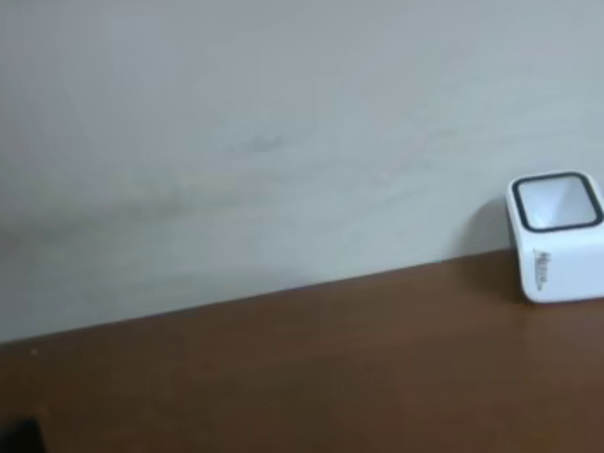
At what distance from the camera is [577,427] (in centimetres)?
36.5

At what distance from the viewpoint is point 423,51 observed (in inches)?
22.40

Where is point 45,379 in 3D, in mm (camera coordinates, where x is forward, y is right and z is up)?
(587, -263, -158)

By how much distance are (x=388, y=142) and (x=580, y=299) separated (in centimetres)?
24.9

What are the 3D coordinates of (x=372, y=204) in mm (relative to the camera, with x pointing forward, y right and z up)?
(627, 80, 24)

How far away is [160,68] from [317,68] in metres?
0.160

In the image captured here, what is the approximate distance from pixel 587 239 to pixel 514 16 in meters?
0.235

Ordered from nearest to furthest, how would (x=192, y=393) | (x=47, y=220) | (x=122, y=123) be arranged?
(x=192, y=393)
(x=122, y=123)
(x=47, y=220)

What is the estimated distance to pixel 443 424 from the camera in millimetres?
398

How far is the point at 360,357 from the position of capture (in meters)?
0.501

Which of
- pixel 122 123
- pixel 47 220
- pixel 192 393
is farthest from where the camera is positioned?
pixel 47 220

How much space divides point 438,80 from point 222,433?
0.399 metres

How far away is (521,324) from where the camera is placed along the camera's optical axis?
0.491m

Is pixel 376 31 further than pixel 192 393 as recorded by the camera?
Yes

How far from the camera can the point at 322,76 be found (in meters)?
0.581

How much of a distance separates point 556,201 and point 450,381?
0.723 feet

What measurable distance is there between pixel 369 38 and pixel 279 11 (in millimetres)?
93

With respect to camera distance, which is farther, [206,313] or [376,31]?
[206,313]

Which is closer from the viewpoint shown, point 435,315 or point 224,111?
point 435,315

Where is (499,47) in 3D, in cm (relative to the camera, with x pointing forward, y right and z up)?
(56.5, 20.1, 18.2)

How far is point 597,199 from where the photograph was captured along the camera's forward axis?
523 mm

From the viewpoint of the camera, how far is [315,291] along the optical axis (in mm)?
644

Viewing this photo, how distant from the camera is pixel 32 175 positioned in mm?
628
